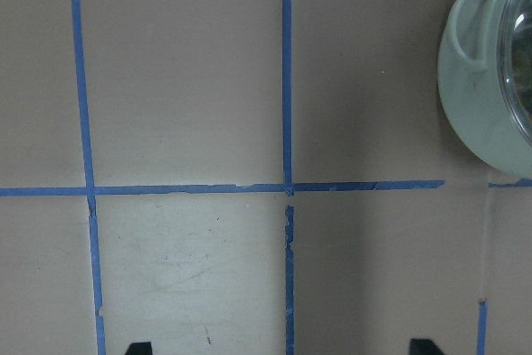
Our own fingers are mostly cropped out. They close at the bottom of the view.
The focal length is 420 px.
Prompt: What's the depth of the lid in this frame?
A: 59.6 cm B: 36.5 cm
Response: B

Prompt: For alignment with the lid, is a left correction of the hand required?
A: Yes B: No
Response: B

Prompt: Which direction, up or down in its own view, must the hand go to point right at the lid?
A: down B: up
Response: B

